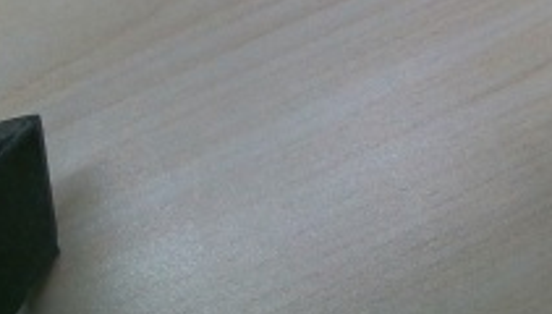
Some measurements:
Estimate how far point [354, 64] lies from point [296, 9] in the physical scene.
Answer: 0.8 inches
depth from camera for point [354, 64]
A) 2.8 inches B) 5.0 inches
Answer: B
At what distance from the camera does point [126, 163] appear?
A) 8.6 inches B) 2.5 inches C) 1.4 inches D) 4.7 inches
Answer: D
